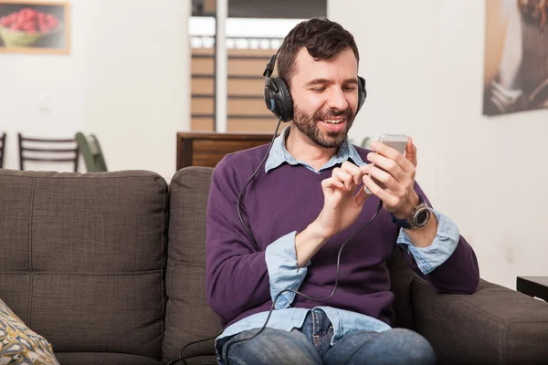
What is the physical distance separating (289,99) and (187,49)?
4.80 metres

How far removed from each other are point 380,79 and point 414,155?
4037mm

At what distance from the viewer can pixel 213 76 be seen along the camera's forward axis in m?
6.43

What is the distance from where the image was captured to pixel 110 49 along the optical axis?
6023 millimetres

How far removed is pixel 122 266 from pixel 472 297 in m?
0.78

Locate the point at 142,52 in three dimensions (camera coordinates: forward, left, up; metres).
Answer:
(6.00, 1.16, 1.14)

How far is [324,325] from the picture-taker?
50.0 inches

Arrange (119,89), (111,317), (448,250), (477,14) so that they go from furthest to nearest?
(119,89) → (477,14) → (111,317) → (448,250)

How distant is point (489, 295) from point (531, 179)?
1.80 metres

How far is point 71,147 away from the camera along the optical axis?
631 cm

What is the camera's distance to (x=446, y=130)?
14.1 feet

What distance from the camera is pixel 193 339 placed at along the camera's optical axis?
60.9 inches

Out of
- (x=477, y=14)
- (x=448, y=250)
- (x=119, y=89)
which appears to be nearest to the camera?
(x=448, y=250)

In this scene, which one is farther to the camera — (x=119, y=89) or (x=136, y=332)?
(x=119, y=89)

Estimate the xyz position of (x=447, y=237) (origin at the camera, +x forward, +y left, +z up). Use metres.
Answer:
(1.28, -0.33, -0.10)

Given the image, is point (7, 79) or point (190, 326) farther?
point (7, 79)

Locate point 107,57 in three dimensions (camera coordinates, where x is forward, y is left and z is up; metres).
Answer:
(6.04, 1.48, 1.11)

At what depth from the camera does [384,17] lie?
5.17 metres

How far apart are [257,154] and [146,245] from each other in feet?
1.15

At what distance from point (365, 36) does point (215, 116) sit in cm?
167

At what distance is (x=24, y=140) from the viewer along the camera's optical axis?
20.2 feet

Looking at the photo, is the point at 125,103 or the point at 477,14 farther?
the point at 125,103

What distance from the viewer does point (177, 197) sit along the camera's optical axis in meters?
1.64
